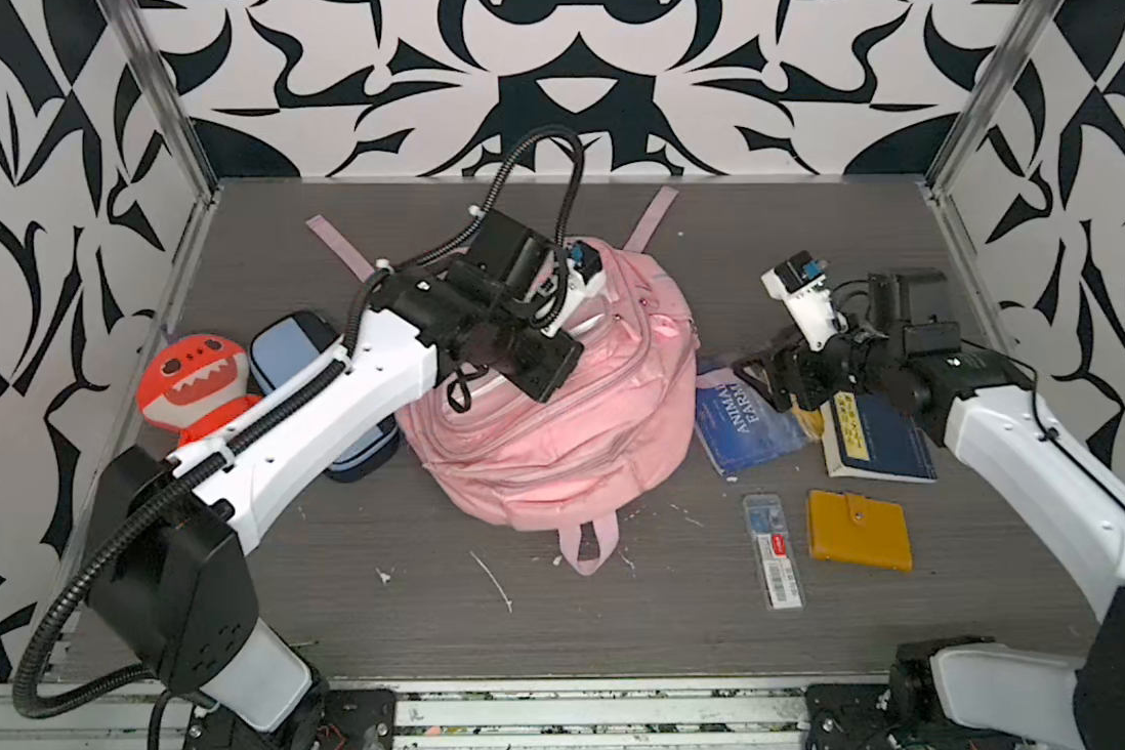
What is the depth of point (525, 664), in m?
0.797
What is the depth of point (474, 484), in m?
0.802
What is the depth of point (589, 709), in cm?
77.6
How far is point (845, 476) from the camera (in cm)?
91.4
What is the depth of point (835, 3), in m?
1.047
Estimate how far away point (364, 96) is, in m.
1.171
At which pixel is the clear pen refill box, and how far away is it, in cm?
(772, 546), 85.5 cm
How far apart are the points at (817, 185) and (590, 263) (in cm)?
68.5
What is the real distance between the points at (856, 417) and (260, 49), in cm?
93.4
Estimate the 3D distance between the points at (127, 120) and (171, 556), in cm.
83.8
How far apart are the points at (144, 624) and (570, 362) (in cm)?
39.0
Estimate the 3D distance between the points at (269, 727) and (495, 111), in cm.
84.3
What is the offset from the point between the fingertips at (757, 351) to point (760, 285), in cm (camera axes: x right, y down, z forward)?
-1.6, -7.6, -6.9
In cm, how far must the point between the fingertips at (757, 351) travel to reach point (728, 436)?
14.3
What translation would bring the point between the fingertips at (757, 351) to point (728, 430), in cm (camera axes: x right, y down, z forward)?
-0.9, 10.8, 9.4
